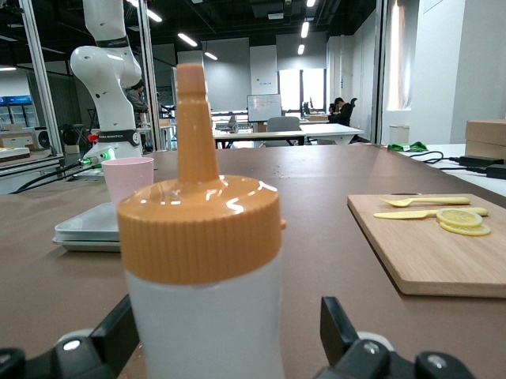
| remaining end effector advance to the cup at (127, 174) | 28.7 centimeters. |
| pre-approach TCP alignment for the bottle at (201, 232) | Left by 0.4 centimeters / up by 5.9 centimeters. |
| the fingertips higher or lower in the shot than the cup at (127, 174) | Lower. |
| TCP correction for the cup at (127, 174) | Left by 17.1 centimeters / up by 5.2 centimeters. |
